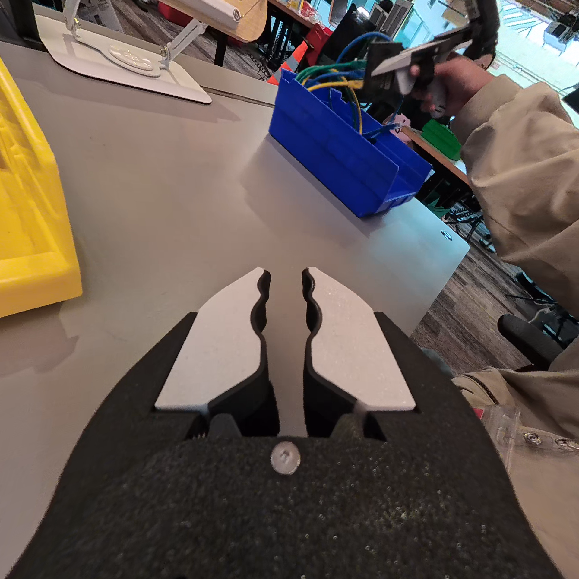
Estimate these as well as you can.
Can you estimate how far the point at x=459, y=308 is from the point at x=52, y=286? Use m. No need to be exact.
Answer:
2.33m.
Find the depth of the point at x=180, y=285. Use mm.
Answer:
205mm.
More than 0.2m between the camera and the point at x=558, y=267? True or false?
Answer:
True.
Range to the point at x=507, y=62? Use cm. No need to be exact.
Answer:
447cm.
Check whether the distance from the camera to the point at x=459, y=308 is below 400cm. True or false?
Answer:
True.
